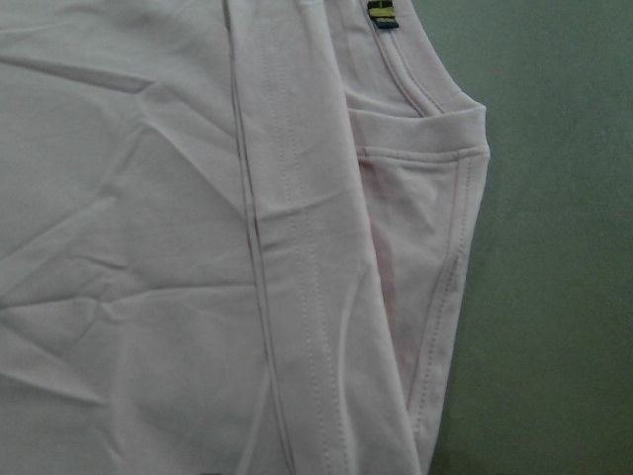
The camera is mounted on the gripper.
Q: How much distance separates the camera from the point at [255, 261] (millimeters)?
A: About 170 millimeters.
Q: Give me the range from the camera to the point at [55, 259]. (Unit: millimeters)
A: About 169 millimeters.
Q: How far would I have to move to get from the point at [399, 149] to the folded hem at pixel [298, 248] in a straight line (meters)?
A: About 0.060 meters.
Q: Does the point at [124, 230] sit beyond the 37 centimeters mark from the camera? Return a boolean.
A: False
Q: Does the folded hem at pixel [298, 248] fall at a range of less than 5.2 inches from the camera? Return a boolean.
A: False
